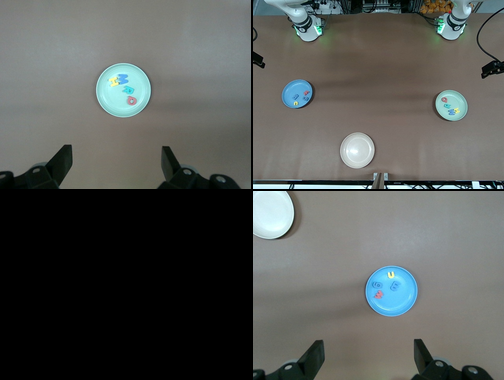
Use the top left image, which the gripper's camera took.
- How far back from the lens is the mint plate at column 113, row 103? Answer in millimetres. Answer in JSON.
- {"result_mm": 588}
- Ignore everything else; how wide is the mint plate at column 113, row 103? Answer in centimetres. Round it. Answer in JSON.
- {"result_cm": 20}
